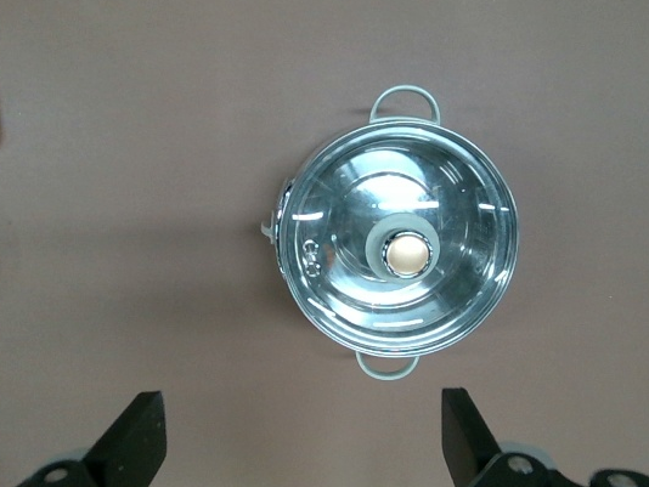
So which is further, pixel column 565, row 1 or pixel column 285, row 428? My answer is pixel column 285, row 428.
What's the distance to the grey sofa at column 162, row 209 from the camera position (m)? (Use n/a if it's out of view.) n/a
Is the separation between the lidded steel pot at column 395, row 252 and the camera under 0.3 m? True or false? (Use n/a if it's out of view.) false
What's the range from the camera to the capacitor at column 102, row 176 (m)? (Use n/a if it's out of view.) n/a
